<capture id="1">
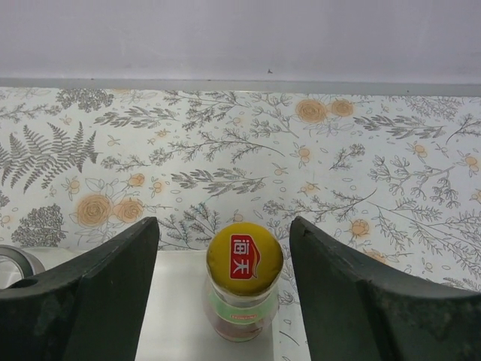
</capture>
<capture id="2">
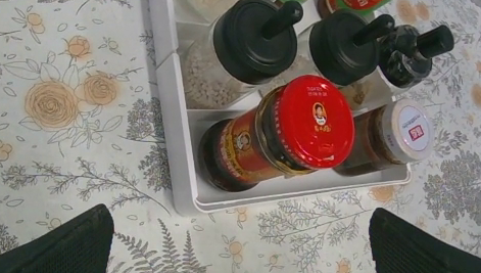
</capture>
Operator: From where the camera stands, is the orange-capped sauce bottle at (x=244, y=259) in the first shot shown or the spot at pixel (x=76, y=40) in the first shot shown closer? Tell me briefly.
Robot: Going with the orange-capped sauce bottle at (x=244, y=259) in the first shot shown.
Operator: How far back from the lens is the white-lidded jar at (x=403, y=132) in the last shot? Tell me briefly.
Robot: It's about 404 mm away.
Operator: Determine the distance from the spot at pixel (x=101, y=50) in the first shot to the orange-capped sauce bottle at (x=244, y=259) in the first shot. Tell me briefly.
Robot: About 400 mm apart.
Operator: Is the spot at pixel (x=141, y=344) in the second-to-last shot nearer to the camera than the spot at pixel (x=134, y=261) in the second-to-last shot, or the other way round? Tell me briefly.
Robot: The spot at pixel (x=134, y=261) in the second-to-last shot is closer to the camera.
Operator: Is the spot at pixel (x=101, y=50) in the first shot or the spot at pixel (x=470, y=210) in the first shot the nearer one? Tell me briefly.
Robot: Should be the spot at pixel (x=470, y=210) in the first shot.
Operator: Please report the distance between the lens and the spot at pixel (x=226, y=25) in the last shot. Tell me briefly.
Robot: Estimated at 320 mm.
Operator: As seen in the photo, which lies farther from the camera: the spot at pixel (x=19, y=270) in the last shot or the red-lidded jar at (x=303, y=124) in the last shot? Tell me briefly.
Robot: The red-lidded jar at (x=303, y=124) in the last shot, I'd say.
